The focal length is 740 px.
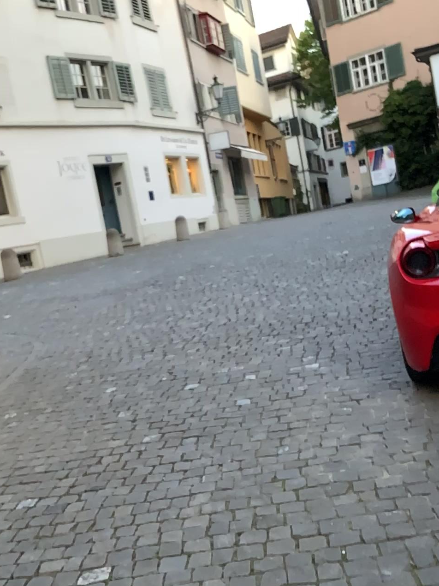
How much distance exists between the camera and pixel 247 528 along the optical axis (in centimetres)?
296

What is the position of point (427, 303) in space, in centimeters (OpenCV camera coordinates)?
(104, 5, 373)

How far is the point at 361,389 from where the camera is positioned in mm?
4395

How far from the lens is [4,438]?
4.82 m

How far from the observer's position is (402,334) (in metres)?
4.04

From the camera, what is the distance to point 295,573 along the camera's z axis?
256cm

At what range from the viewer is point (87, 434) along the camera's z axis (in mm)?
4602

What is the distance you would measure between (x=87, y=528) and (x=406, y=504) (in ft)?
4.49

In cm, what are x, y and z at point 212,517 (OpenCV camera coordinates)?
(-3, 95, 311)

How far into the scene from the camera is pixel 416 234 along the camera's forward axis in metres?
3.98

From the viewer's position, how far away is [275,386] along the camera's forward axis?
481 cm

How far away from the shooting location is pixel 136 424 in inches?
183

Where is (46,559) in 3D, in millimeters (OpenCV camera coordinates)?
(-705, 1086, 2998)
